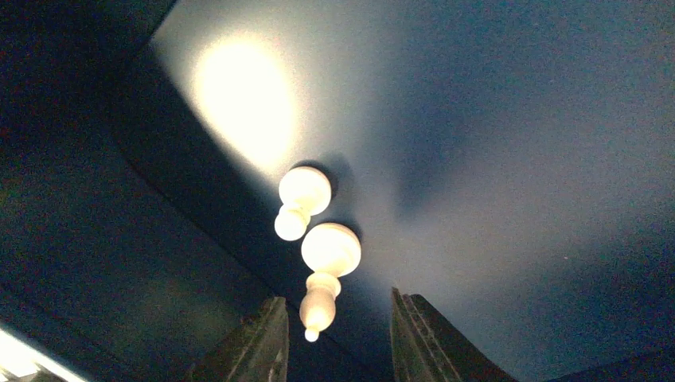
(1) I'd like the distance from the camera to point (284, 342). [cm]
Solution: 9.0 cm
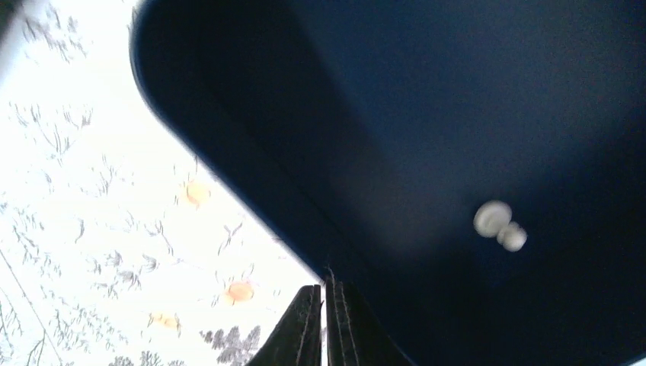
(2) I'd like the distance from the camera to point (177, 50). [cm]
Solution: 10.3 cm
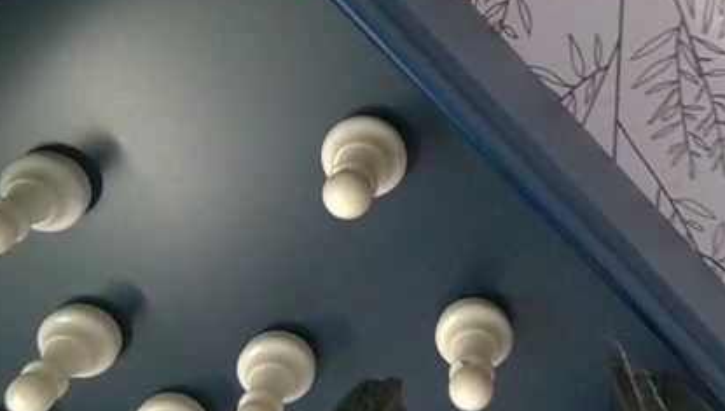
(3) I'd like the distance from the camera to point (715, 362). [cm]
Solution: 9.3 cm
